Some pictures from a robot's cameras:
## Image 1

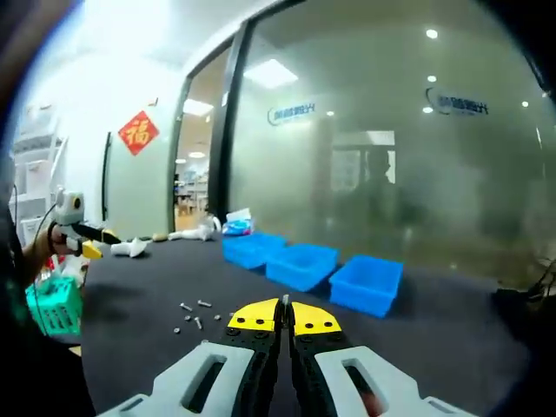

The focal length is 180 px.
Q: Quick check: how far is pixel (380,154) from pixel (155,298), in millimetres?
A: 678 mm.
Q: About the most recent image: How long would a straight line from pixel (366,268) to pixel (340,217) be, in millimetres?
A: 232 mm.
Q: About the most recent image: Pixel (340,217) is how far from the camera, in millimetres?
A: 595 mm.
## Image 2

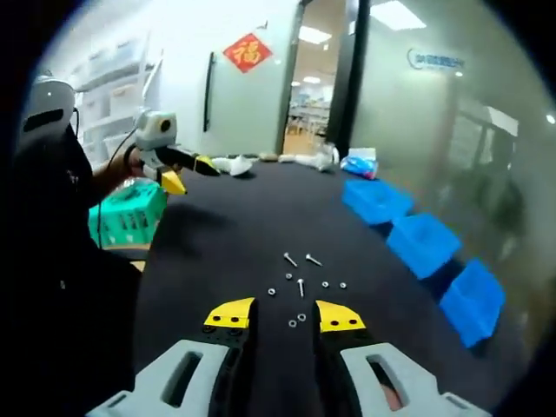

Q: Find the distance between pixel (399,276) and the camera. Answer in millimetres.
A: 249 mm.
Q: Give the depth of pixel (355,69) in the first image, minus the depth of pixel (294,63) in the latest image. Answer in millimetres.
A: -791 mm.
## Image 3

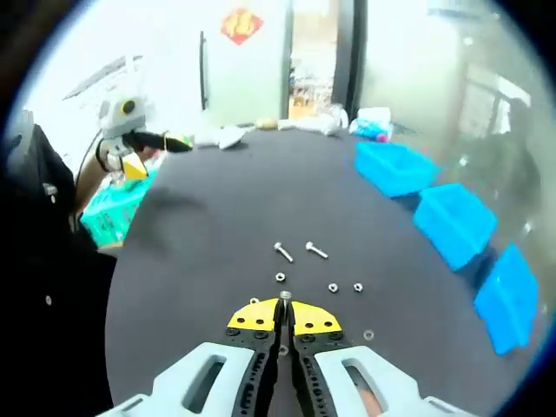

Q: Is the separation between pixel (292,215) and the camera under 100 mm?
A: Nope.
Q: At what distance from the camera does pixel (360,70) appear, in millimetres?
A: 551 mm.
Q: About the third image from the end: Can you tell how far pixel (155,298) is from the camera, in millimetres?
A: 252 mm.
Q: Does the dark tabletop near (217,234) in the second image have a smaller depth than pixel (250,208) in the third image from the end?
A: Yep.
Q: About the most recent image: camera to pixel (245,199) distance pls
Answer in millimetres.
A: 254 mm.
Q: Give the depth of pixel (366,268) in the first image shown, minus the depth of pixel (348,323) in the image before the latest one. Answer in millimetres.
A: 320 mm.
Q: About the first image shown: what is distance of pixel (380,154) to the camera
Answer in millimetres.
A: 493 mm.
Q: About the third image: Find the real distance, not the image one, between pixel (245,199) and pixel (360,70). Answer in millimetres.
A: 748 mm.
